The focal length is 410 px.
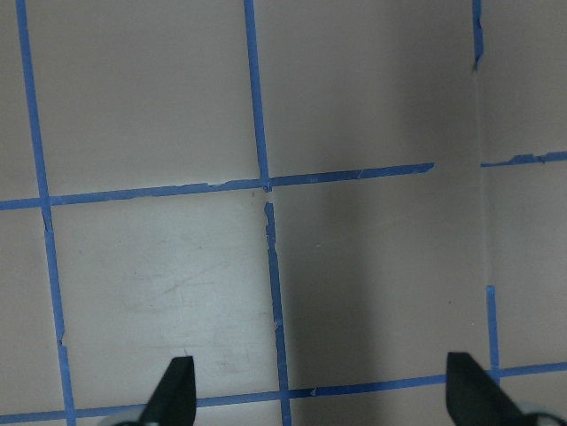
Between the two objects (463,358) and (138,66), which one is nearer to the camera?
(463,358)

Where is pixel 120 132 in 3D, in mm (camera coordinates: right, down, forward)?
(-177, -88, 441)

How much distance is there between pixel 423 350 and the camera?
46.4 cm

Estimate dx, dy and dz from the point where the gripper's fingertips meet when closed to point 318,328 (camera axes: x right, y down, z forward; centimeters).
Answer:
(2.4, 7.0, 30.0)

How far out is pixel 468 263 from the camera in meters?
0.459

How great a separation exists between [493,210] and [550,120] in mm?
117

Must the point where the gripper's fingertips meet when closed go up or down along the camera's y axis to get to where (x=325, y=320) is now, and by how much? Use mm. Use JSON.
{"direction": "down", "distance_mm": 61}

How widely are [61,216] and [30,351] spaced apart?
0.506 ft

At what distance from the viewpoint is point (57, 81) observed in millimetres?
436

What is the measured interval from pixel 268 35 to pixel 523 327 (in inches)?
16.93

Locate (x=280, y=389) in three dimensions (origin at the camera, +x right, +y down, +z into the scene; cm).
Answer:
(-0.6, 19.6, 46.3)

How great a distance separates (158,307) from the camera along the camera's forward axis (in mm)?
454

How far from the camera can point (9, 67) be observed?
0.434 metres

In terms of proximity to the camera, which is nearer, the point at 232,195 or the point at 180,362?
the point at 180,362

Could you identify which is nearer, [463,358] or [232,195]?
[463,358]

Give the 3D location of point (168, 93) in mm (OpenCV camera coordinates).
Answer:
(-125, -129, 440)

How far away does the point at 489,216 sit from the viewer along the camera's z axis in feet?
1.497

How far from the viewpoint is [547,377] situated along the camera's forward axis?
1.541ft

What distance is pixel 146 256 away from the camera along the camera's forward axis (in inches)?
17.74

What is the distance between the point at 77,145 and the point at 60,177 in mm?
38

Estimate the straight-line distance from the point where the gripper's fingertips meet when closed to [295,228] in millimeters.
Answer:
295

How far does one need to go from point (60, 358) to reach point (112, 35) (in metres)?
0.356

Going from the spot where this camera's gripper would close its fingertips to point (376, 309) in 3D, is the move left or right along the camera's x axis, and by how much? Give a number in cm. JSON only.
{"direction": "right", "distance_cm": 8.9}

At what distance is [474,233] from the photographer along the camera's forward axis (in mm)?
457

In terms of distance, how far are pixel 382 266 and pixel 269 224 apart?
0.133 metres
